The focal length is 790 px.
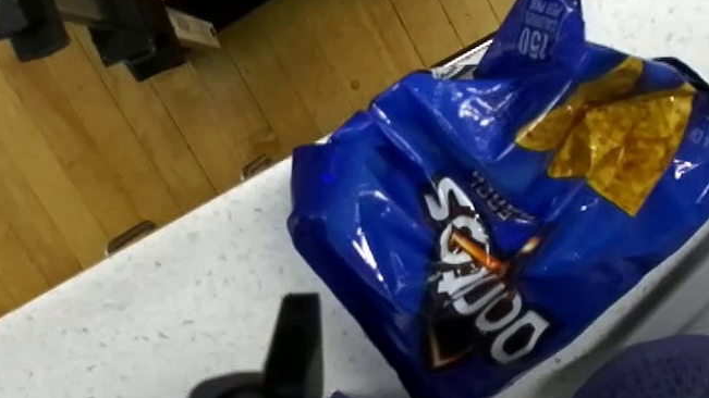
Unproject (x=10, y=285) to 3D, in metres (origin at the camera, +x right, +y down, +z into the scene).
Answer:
(-0.506, 0.128, 1.188)

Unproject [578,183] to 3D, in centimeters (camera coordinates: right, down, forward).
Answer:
(6.3, -0.4, 22.1)

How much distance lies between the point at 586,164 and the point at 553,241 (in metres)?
0.025

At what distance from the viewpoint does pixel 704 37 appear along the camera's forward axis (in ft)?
0.868

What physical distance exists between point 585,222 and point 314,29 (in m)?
0.920

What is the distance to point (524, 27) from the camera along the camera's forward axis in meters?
0.220

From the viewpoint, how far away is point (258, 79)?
44.16 inches

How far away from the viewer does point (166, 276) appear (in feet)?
0.942

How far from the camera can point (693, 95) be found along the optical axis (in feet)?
0.716

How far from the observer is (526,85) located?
8.85 inches

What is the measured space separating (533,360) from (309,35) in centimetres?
90.8

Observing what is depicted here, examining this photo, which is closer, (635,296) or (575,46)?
(575,46)

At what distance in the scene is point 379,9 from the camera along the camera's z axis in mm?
1097

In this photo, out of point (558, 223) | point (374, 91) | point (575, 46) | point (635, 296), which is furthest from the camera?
point (374, 91)

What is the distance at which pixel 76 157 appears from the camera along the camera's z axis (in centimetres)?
115.4

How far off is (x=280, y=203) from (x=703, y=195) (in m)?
0.139

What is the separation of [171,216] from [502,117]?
3.225ft

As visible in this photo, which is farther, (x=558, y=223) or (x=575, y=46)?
(x=558, y=223)

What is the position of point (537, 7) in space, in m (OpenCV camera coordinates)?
(0.050, -0.052, 0.215)

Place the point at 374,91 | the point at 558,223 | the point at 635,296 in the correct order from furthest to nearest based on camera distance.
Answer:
the point at 374,91
the point at 635,296
the point at 558,223

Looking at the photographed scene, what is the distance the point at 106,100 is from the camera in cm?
113.9

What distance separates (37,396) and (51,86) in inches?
36.49
